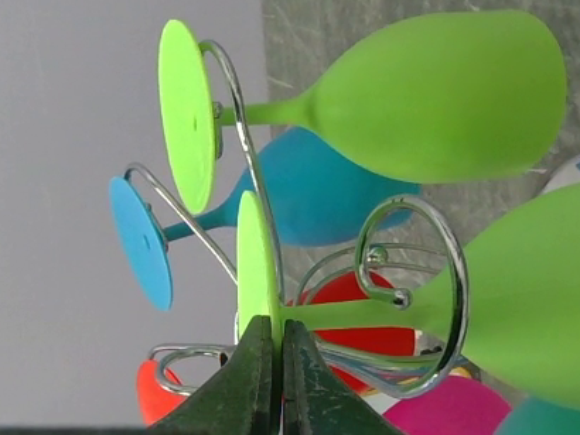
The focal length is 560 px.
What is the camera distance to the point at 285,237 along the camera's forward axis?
1.082 feet

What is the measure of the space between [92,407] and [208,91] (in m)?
0.596

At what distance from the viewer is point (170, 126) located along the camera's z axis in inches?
9.89

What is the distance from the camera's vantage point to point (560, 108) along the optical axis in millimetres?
253

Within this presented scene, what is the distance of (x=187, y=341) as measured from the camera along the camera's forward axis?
74.9cm

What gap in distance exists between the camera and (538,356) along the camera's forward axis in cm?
15.4

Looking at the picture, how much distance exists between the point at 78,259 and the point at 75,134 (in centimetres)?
14.7

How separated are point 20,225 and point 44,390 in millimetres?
201

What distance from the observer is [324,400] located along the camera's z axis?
0.083 metres

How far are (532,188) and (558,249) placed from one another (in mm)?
349

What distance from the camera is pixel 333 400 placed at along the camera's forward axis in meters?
0.083

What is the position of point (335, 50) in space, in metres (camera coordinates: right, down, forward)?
(0.053, -0.193, 0.658)

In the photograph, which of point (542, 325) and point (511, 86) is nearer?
point (542, 325)

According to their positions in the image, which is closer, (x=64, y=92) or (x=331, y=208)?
(x=331, y=208)

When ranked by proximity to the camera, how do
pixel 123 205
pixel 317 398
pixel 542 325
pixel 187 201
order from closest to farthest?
pixel 317 398 → pixel 542 325 → pixel 187 201 → pixel 123 205

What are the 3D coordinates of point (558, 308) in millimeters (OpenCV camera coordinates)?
(73, 25, 149)

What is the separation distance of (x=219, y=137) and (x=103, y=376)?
570 mm

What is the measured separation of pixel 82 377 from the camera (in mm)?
671

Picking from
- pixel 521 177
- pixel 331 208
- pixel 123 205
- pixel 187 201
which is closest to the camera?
pixel 187 201

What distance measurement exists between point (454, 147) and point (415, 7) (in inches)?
14.11

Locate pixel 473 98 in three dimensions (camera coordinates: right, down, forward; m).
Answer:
(0.077, -0.050, 0.238)

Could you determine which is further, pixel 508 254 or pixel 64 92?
pixel 64 92

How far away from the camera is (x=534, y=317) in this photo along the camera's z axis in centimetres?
15.1
